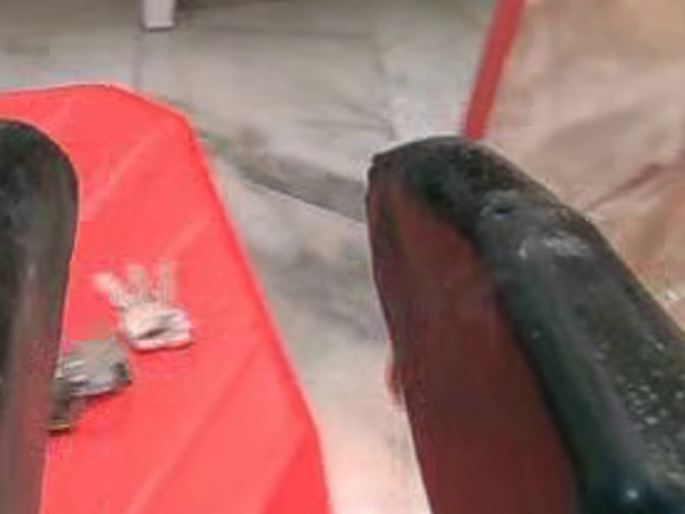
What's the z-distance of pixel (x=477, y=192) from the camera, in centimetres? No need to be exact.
approx. 8 centimetres
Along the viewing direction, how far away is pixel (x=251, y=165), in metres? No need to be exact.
approx. 1.14 metres
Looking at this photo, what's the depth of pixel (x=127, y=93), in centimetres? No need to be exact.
approx. 53 centimetres
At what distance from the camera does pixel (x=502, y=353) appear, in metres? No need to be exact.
approx. 0.07 metres
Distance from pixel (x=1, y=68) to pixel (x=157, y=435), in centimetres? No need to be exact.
approx. 91 centimetres
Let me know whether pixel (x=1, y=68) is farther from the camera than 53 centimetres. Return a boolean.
true
